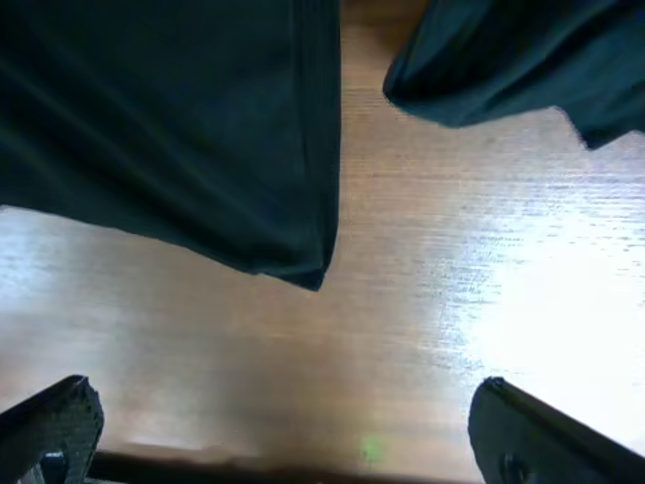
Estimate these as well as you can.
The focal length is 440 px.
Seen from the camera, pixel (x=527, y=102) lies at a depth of 17 centimetres.
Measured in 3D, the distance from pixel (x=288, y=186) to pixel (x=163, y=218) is 8 centimetres.
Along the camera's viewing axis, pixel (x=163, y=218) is 25 centimetres out.
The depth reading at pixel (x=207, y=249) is 25 centimetres.
